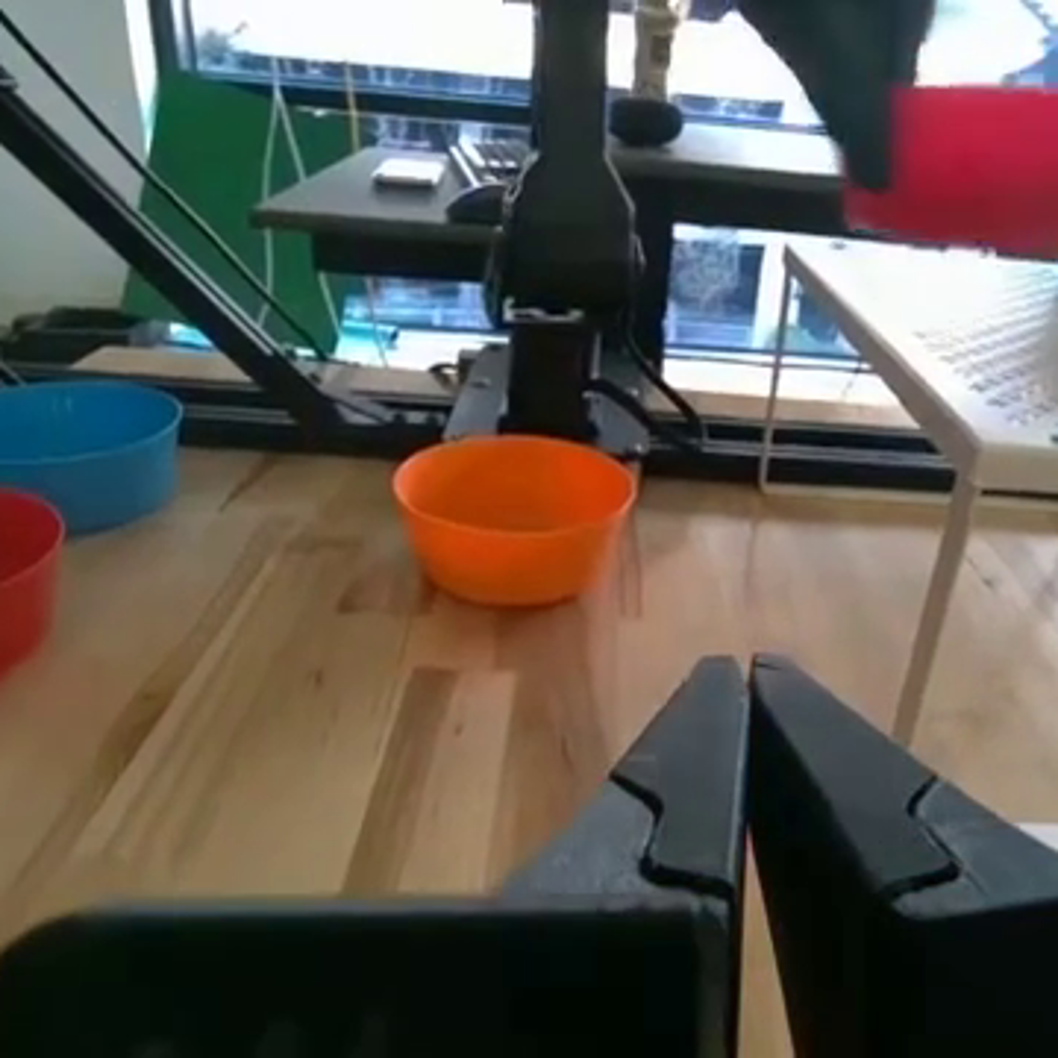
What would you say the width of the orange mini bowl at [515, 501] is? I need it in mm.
Approx. 99 millimeters
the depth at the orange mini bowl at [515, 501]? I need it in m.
Approx. 0.520 meters
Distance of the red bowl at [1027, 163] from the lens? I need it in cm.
Approx. 29.9 centimeters
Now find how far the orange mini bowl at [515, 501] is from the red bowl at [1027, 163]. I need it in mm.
Approx. 310 millimeters
